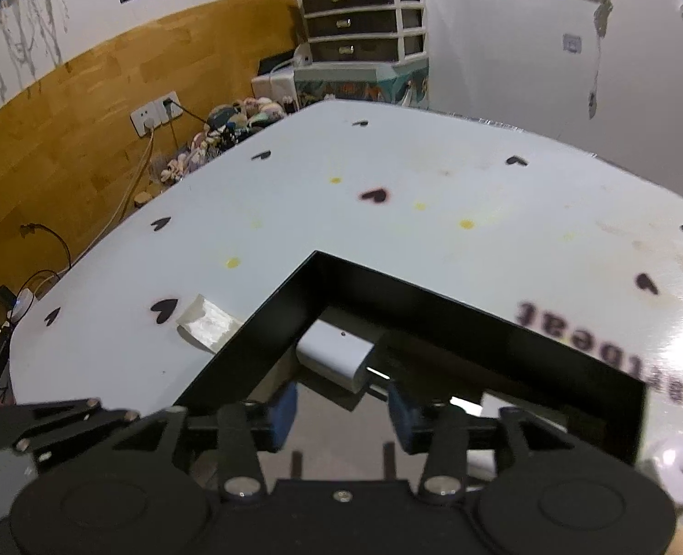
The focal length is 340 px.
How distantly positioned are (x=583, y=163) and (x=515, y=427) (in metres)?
0.466

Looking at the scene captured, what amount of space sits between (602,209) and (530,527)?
39.4 cm

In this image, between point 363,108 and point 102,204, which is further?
point 102,204

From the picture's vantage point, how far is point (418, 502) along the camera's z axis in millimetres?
49

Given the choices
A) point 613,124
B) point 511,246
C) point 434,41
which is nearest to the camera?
point 511,246

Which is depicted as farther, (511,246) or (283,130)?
(283,130)

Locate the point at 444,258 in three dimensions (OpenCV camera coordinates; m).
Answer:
(0.087, -0.017, 0.280)

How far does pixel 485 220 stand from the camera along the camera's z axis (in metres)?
0.308

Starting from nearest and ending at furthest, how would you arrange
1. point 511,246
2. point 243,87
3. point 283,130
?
point 511,246, point 283,130, point 243,87

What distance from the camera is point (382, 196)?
1.170 feet

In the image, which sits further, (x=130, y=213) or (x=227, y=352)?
(x=130, y=213)

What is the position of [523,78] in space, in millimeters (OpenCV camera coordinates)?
(552, -629, 811)

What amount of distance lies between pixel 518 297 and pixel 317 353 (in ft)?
0.525

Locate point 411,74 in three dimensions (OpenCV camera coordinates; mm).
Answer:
(218, -651, 932)

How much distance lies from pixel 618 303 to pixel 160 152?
118.6 centimetres

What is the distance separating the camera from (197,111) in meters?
0.993

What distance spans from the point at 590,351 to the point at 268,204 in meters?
0.349

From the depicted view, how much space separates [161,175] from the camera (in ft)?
3.050

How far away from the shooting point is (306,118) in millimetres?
577

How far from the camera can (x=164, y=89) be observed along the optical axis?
34.06 inches

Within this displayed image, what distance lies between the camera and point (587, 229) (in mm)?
282

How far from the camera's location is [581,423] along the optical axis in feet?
0.469

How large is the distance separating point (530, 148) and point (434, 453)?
0.480 metres
